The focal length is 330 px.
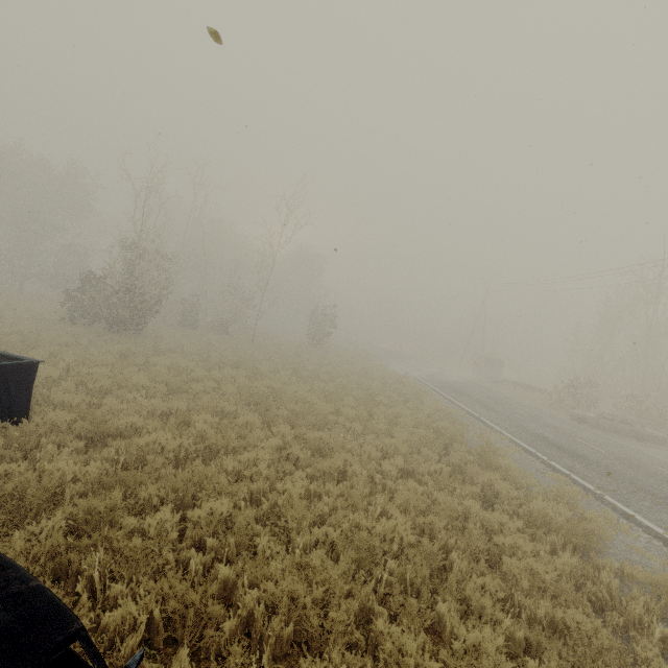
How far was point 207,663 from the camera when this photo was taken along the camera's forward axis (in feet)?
11.0

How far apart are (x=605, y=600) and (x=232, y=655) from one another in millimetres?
5333

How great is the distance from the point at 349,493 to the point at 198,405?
583cm

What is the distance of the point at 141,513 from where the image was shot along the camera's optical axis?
496 centimetres

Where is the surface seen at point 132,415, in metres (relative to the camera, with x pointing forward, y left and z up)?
(7.86, 4.75, -1.93)

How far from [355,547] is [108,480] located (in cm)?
390

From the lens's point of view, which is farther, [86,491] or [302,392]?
[302,392]

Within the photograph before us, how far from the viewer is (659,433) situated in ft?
59.8

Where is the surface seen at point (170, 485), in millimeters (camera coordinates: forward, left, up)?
(5336, 2610, -2426)

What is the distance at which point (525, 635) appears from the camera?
407 cm

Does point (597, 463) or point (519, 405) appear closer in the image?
point (597, 463)

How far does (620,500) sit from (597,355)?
21.4 metres

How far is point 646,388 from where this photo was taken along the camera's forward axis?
24.3 metres

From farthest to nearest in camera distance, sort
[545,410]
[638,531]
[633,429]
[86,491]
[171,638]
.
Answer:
[545,410] > [633,429] > [638,531] > [86,491] > [171,638]

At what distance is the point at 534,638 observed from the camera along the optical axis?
4.02 meters

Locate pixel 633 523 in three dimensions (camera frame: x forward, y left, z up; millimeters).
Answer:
(7844, -7023, -4449)

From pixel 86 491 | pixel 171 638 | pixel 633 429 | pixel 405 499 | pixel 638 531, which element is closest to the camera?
pixel 171 638

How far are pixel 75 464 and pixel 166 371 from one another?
707 cm

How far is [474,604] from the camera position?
167 inches

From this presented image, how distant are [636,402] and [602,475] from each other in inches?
604

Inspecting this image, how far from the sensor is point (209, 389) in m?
12.1

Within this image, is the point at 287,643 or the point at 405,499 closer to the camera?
the point at 287,643
